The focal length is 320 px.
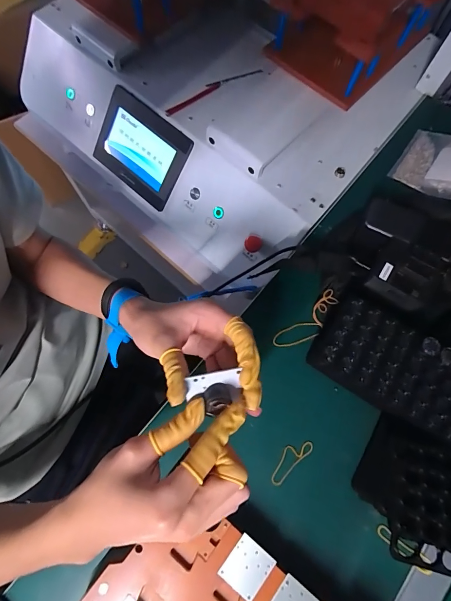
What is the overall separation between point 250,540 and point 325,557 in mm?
91

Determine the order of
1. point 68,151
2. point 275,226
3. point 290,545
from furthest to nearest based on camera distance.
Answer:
point 68,151
point 275,226
point 290,545

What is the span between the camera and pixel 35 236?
0.390 meters

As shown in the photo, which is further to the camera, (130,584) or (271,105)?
(271,105)

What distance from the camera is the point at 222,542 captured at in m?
0.354

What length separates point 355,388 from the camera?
0.430 metres

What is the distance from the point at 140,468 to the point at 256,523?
0.219m

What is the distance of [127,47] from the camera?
567 millimetres

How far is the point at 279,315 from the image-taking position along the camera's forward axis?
1.554 feet

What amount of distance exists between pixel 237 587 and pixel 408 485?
21.5 cm

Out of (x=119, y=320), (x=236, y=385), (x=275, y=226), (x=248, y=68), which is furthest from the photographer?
(x=248, y=68)

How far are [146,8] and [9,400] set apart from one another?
2.179ft

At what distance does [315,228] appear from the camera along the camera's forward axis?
1.665ft

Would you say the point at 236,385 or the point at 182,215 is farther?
the point at 182,215

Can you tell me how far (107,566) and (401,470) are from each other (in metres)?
0.340

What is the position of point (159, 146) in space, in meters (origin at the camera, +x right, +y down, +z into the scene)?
(-0.123, -0.285, 0.595)

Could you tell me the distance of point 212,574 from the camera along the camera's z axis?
1.125 ft

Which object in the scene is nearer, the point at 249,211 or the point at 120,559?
the point at 120,559

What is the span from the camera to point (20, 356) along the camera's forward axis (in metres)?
0.393

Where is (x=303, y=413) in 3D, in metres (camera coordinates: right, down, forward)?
(0.107, 0.156, 0.441)

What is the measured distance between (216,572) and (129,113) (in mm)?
711

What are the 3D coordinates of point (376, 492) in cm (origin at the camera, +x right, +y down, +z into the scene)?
(17.6, 22.4, 37.5)

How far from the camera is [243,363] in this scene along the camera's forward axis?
0.253m
